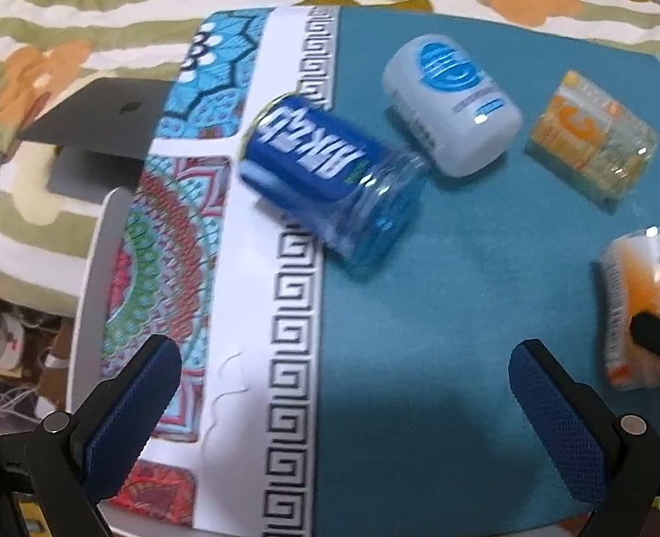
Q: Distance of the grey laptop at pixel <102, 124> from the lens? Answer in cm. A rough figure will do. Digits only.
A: 41
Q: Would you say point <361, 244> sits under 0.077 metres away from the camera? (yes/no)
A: No.
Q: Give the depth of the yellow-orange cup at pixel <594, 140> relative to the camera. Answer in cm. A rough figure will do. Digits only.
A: 19
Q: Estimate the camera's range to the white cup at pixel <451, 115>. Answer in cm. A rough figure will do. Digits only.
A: 19
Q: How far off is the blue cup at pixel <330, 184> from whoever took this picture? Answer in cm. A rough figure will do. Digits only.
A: 18
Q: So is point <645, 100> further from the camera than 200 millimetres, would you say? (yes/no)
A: Yes.
